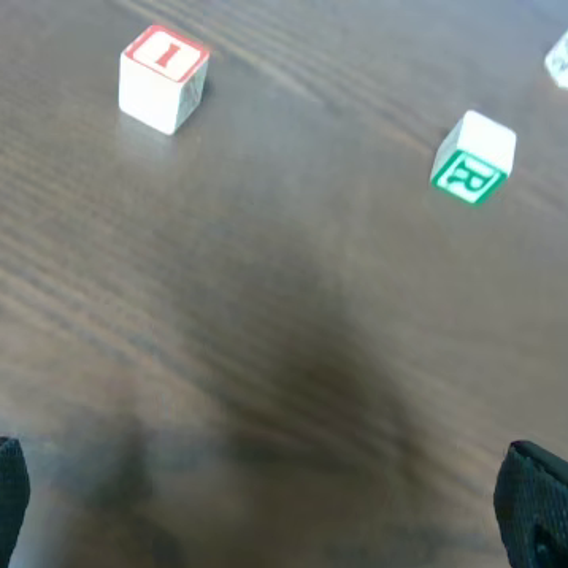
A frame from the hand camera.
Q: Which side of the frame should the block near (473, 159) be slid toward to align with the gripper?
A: Left.
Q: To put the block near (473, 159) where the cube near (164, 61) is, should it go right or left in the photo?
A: Left.
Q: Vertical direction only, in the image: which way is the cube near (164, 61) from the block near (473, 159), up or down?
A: Up.
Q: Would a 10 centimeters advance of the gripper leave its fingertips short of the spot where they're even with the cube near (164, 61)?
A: Yes.
